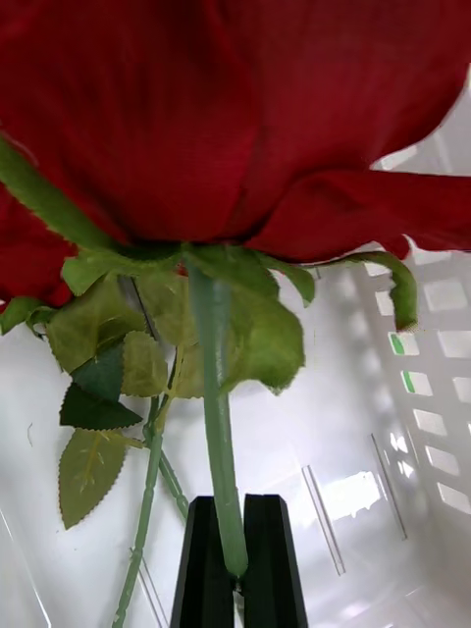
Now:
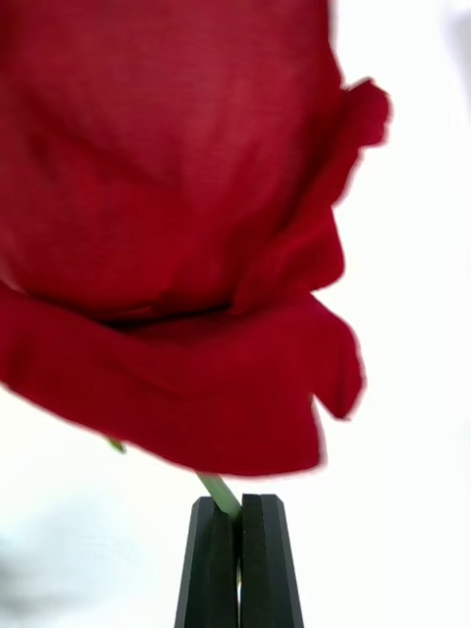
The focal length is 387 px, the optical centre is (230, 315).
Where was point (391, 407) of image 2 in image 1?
out of view
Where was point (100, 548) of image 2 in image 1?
out of view
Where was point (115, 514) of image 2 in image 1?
out of view
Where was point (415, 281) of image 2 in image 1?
out of view
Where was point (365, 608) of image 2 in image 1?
out of view
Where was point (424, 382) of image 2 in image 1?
out of view
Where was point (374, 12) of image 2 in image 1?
out of view
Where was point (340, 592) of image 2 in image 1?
out of view
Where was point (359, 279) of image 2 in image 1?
out of view
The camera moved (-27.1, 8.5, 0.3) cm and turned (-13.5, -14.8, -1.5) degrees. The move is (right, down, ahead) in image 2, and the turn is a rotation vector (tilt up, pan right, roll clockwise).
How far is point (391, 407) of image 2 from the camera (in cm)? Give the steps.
Match in image 1: out of view, so can't triangulate
Depth by eye ≈ 26.8 cm
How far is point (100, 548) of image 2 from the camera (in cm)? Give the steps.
Match in image 1: out of view, so can't triangulate
Depth by eye ≈ 30.1 cm
